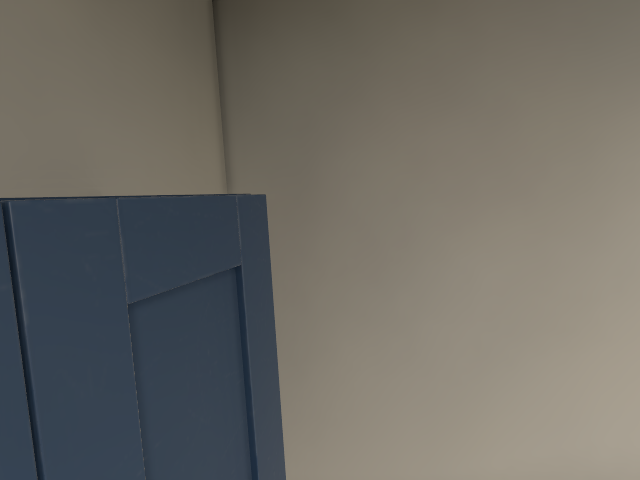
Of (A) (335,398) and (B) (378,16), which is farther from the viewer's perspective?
(A) (335,398)

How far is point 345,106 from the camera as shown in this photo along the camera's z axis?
29.60 inches

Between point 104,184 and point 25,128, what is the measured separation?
114mm

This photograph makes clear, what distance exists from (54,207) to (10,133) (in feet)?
0.919

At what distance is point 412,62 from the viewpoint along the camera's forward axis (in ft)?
2.330

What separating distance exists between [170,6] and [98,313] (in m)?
0.609

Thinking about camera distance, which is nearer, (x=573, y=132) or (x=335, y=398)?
(x=573, y=132)

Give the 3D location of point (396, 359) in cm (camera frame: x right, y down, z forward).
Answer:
(13.8, 21.6, 77.5)

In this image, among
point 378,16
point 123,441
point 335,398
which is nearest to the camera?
point 123,441

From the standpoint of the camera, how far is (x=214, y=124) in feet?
2.633

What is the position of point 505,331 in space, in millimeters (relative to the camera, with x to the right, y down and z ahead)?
(309, 152, 713)

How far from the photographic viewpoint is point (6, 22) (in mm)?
433

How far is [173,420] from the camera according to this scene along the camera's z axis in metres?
0.333

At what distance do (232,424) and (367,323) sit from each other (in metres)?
0.405

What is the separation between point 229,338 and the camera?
0.417 m

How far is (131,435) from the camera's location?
0.280m

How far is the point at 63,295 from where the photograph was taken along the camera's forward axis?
0.769 feet

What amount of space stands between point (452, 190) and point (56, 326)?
0.618 metres

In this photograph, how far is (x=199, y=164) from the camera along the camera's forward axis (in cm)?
75.2

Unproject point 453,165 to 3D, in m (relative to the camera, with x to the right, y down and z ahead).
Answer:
(0.221, -0.123, 0.709)

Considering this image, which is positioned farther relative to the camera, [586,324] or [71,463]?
[586,324]

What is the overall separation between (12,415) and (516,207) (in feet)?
2.236

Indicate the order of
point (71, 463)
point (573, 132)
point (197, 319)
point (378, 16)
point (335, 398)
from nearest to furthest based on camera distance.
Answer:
point (71, 463) → point (197, 319) → point (573, 132) → point (378, 16) → point (335, 398)
